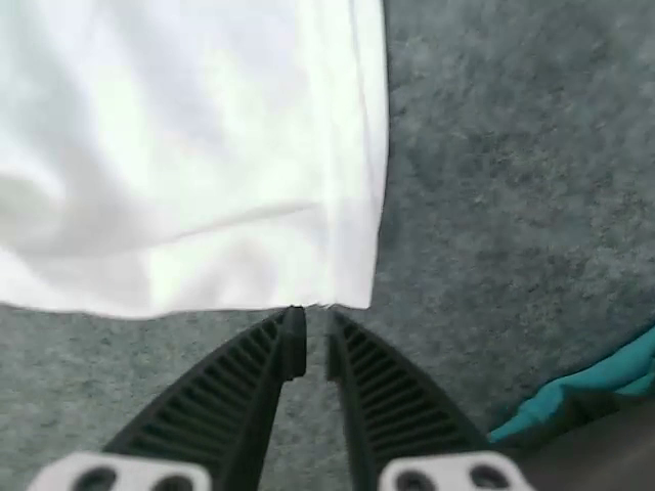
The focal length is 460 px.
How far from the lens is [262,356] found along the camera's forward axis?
109 millimetres

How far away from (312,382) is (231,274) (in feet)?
0.196

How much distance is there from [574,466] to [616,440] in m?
0.021

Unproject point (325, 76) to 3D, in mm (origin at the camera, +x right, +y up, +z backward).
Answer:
(-5, 67, -181)

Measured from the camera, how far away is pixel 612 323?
0.215 m

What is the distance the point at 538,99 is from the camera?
19.3 centimetres

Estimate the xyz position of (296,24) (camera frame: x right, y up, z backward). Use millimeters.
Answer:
(-16, 85, -177)

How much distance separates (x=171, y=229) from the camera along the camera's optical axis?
18.5cm

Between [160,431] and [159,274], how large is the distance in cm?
11.3

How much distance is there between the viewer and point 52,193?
17.6cm

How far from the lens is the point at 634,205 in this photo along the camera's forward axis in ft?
0.674

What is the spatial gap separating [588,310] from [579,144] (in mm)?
75

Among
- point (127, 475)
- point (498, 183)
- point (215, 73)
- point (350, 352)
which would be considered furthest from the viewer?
point (498, 183)

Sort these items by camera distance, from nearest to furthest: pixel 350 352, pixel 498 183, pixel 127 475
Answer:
pixel 127 475 → pixel 350 352 → pixel 498 183

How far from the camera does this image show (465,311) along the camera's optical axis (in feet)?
0.675

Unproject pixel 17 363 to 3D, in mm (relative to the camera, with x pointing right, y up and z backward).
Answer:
(-130, -48, -187)

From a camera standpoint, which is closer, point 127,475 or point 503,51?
point 127,475

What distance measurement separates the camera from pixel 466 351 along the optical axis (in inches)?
8.26

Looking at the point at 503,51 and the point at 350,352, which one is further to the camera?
the point at 503,51

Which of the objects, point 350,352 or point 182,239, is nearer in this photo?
point 350,352

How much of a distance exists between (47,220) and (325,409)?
0.453ft

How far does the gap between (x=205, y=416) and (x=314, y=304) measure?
0.110 metres

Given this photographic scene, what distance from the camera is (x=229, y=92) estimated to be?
0.178 meters
